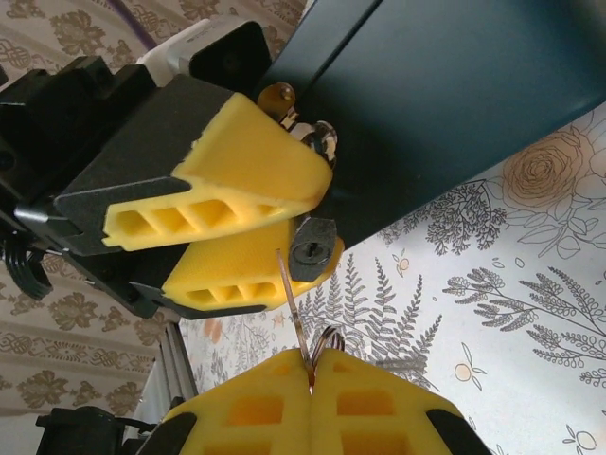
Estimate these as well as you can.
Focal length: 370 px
Prompt: Checking: how far is pixel (524, 105) from my camera right now?
(a) 224 mm
(b) 51 mm
(c) 84 mm
(d) 137 mm
Response: (c) 84 mm

Prompt: How far off is the padlock at pixel (311, 248) from whoever took this picture?
(a) 24 mm
(b) 114 mm
(c) 52 mm
Response: (b) 114 mm

Prompt: Can you measure the dark tin at pixel (454, 104) to pixel (109, 360)?
(a) 734 mm
(b) 1065 mm
Response: (a) 734 mm

